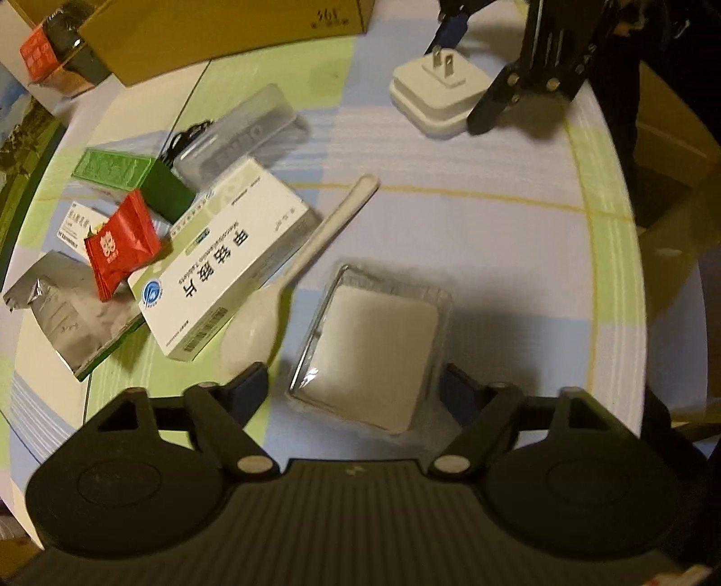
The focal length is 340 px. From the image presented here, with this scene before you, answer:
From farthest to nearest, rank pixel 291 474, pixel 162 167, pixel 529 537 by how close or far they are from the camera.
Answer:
1. pixel 162 167
2. pixel 291 474
3. pixel 529 537

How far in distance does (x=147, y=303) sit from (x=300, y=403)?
0.372 ft

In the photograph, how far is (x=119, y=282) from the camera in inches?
7.42

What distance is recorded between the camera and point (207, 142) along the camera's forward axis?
0.591 ft

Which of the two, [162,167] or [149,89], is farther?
[149,89]

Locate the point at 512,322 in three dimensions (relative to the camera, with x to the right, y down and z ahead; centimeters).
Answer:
(8.3, 1.9, 16.5)

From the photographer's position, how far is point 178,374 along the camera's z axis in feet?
0.627

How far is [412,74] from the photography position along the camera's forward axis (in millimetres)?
191

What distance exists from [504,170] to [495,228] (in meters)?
0.044

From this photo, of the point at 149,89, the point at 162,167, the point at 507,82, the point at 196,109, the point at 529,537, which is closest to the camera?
the point at 529,537

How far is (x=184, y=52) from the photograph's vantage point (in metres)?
0.277

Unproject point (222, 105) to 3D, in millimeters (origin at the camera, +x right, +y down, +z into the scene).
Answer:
(-121, -167, 260)

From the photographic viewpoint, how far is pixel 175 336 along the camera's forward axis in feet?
0.565

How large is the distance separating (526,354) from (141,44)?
46.8cm

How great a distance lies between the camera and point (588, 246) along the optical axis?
166 mm

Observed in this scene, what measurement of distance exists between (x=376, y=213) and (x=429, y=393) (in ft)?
0.350

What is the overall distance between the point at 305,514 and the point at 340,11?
342 mm

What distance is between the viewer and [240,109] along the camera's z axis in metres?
0.182

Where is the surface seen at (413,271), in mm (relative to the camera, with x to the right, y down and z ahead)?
(32, -9, 183)

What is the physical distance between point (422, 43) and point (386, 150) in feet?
0.454

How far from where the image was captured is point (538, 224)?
176 mm

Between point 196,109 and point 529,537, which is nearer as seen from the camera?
point 529,537

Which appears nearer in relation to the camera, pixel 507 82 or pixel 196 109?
pixel 507 82
